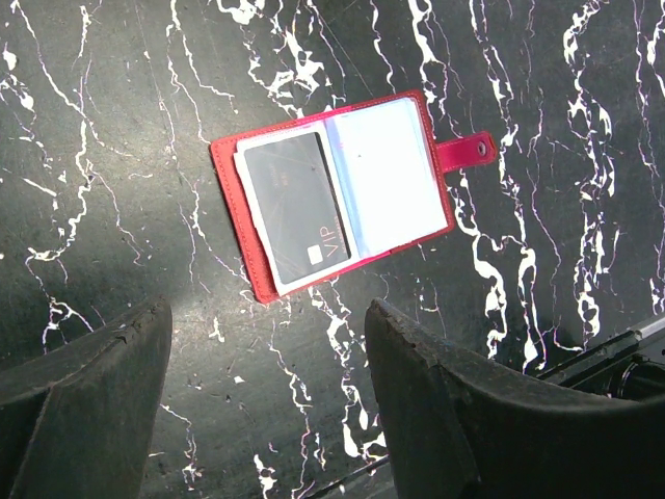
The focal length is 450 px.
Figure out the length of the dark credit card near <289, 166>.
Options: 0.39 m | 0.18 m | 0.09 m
0.09 m
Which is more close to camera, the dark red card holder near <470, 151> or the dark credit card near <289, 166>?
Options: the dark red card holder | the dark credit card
the dark credit card
